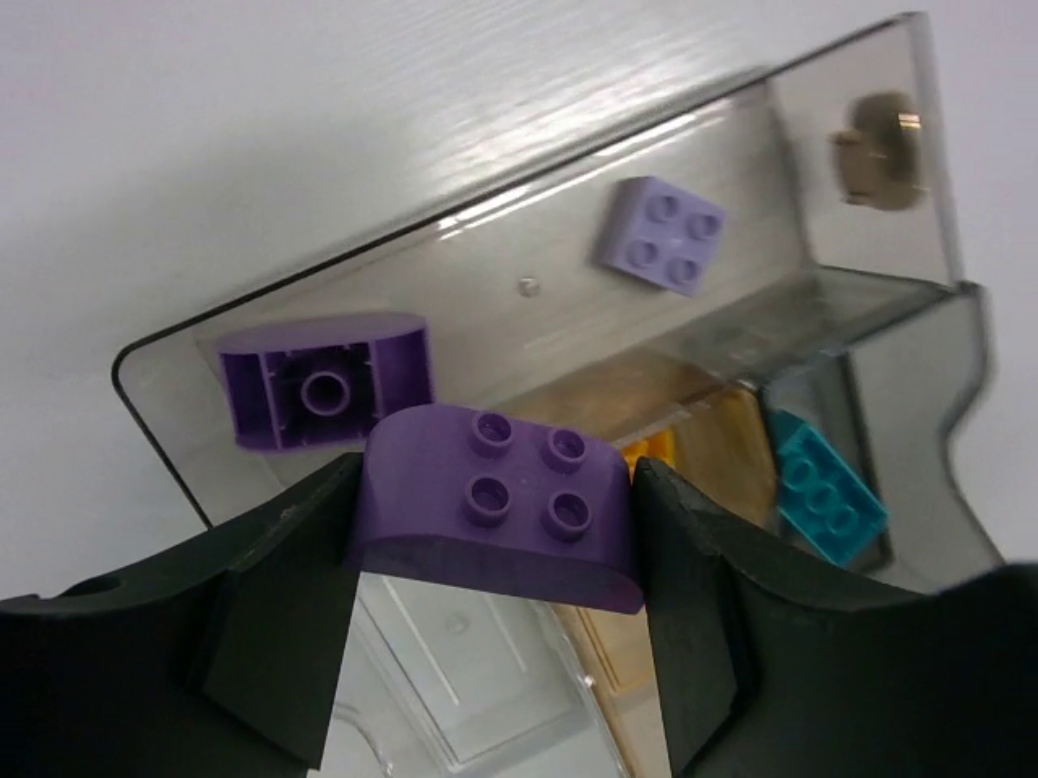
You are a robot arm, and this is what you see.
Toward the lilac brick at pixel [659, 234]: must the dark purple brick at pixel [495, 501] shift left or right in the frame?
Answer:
right
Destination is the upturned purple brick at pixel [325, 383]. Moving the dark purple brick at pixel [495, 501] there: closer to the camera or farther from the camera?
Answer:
farther
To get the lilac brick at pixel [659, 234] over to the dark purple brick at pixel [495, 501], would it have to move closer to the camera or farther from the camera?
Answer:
closer
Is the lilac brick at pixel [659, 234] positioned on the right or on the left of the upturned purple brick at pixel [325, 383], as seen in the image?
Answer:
right
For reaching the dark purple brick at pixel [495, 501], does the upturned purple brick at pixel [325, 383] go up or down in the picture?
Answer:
down
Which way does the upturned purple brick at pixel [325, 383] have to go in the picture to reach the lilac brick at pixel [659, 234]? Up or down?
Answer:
up
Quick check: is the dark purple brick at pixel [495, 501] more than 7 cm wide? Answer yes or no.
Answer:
no
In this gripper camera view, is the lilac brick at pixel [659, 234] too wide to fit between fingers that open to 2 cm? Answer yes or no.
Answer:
yes
